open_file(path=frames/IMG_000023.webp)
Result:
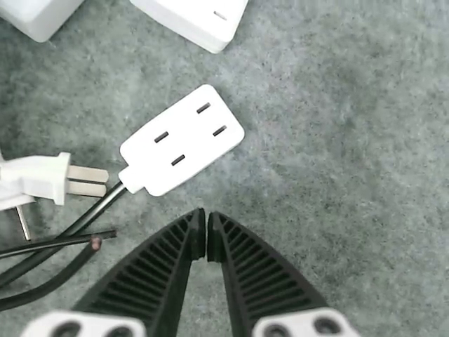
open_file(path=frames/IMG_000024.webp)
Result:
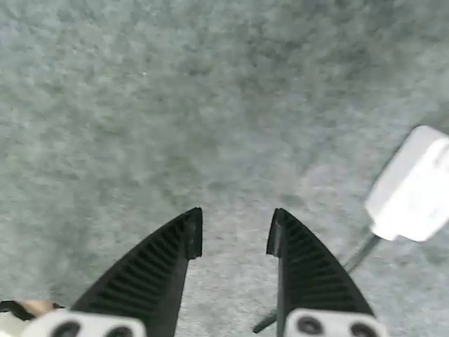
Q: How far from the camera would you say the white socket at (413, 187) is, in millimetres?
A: 151 mm.
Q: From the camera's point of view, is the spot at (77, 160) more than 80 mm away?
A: Yes.
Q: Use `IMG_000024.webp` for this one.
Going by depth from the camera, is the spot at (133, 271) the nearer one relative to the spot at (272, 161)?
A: Yes.
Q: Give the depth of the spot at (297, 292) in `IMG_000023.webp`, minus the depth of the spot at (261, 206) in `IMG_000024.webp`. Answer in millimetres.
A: -100 mm.
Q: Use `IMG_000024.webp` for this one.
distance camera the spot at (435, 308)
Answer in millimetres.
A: 219 mm.
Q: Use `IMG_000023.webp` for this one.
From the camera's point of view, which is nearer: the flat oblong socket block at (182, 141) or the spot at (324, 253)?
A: The flat oblong socket block at (182, 141).
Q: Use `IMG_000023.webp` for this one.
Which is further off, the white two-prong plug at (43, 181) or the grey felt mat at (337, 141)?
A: The grey felt mat.
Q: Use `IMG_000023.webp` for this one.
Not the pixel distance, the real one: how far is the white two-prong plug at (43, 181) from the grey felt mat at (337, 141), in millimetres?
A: 139 mm.
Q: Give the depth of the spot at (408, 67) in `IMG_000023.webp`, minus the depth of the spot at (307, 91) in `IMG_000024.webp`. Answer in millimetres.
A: 29 mm.
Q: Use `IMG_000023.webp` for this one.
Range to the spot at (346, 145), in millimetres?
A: 169 mm.
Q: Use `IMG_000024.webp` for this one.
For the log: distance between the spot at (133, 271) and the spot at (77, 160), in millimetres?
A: 105 mm.
